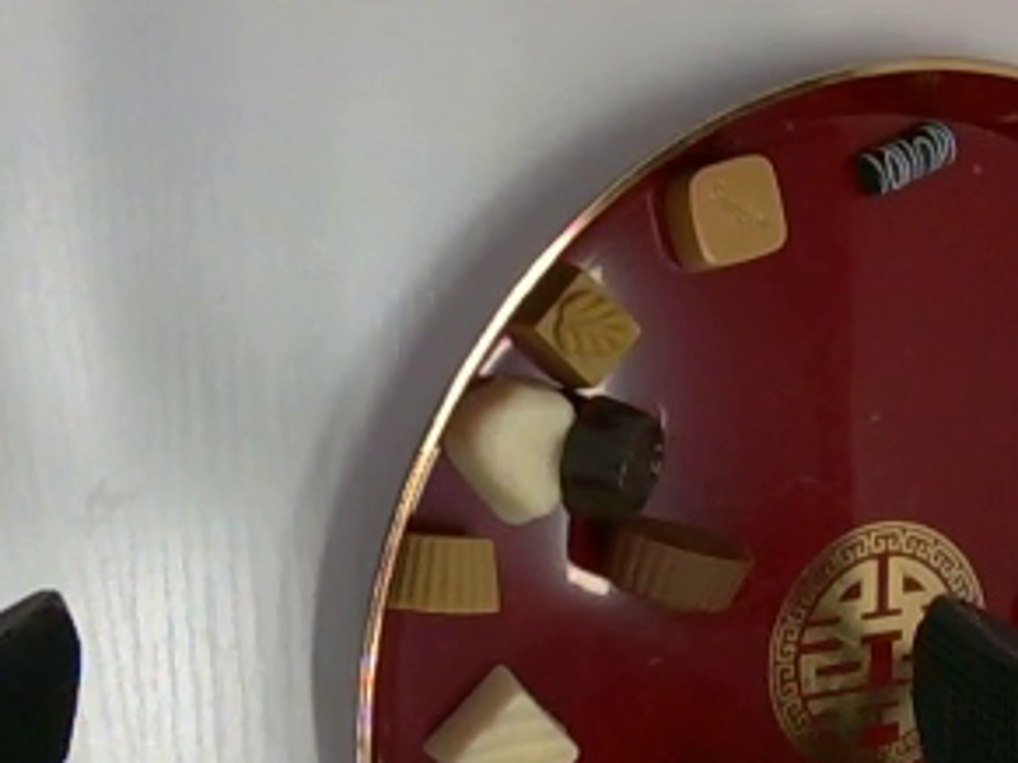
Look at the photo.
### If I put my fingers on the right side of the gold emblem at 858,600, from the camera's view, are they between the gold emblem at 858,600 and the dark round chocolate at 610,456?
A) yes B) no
B) no

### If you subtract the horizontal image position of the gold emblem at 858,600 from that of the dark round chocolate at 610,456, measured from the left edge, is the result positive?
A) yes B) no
B) no

